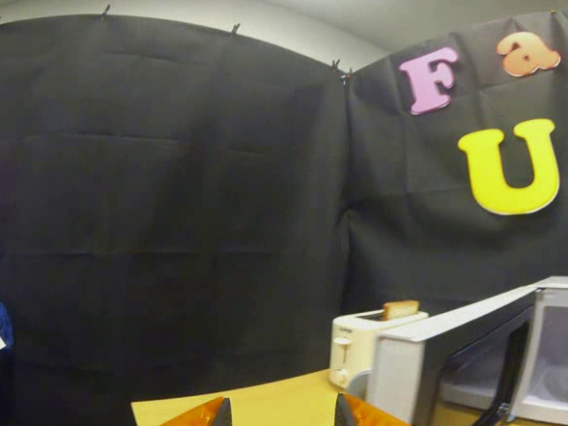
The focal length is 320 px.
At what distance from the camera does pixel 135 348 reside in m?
0.742

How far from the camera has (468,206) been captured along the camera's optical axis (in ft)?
2.781

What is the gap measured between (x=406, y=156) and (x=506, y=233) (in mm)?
486

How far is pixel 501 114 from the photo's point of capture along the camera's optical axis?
79.0cm

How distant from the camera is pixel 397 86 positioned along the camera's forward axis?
1183mm

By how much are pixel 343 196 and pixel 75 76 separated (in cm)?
111.2

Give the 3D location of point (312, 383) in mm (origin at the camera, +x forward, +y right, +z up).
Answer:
(561, 59, -398)

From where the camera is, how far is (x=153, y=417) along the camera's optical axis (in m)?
0.357

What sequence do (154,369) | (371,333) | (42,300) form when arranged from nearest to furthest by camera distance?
(371,333) → (42,300) → (154,369)

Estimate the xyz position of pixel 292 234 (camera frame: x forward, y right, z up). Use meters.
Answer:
(1.071, 0.028, -0.082)

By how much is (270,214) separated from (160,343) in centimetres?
57.9

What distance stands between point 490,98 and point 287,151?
756mm

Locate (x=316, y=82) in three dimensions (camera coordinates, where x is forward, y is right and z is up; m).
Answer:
(1.314, 0.137, 0.683)

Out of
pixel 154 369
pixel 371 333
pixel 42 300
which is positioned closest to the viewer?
pixel 371 333

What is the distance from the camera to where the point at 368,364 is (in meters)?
0.495

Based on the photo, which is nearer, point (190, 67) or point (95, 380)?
point (95, 380)

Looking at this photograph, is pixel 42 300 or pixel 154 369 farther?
pixel 154 369

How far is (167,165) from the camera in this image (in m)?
0.909

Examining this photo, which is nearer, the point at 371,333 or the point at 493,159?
the point at 371,333

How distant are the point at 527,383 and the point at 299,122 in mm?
1170

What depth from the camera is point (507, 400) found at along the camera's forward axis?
28.1 cm

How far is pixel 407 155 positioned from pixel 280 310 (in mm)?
772

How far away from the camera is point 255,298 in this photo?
0.953 meters
